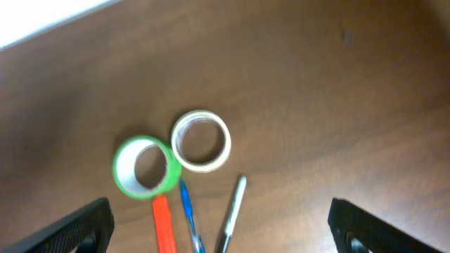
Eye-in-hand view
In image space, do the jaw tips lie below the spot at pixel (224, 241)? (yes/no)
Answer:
No.
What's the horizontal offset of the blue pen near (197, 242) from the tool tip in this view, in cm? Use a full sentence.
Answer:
Seen from the wrist camera, the blue pen near (197, 242) is offset from the fingertips by 3.9 centimetres to the left.
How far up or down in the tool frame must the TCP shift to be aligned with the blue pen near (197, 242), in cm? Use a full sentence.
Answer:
The gripper's vertical error to the blue pen near (197, 242), expressed in its own frame, is 23.3 centimetres down.
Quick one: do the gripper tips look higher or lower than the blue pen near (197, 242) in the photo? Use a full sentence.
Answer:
The gripper tips are higher in the photo.
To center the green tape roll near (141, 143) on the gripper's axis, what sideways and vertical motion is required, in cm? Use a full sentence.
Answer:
The alignment correction needed for the green tape roll near (141, 143) in the gripper's own frame is 12.8 centimetres to the left and 10.0 centimetres down.
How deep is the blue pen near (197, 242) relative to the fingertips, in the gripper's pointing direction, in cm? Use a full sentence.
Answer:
The gripper's remaining advance to be level with the blue pen near (197, 242) is 16.7 centimetres.
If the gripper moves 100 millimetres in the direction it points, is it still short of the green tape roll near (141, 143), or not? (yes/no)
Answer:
yes
